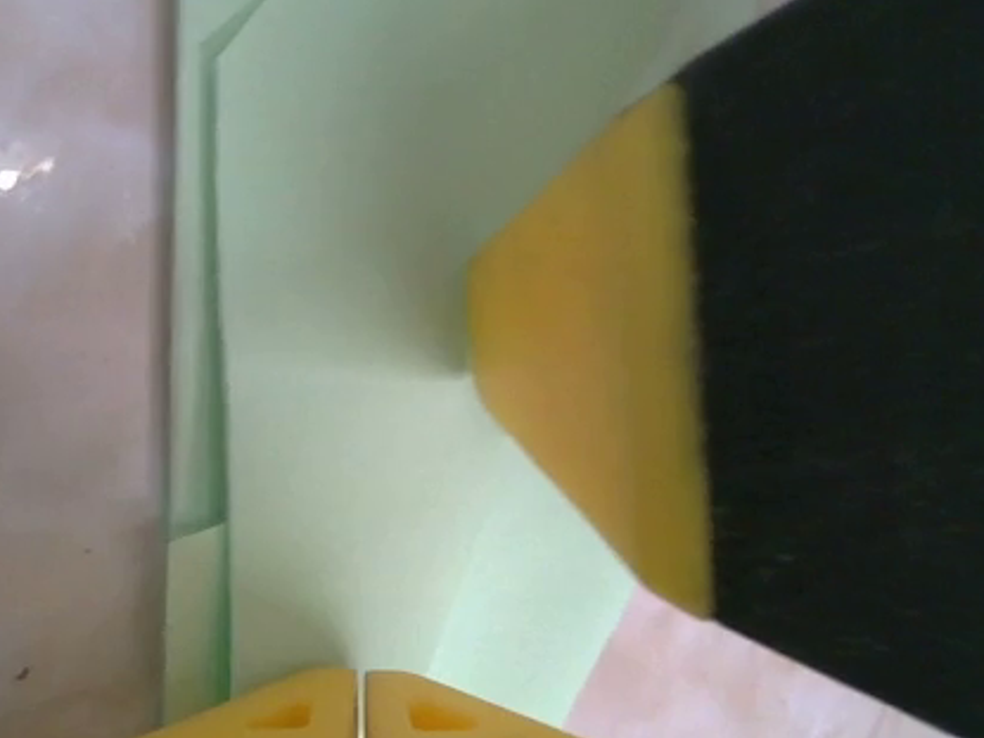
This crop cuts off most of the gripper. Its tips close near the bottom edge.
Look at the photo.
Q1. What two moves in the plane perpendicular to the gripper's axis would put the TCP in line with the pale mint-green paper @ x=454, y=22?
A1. right: 9mm, up: 62mm

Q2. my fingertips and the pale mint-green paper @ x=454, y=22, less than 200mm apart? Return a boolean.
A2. true

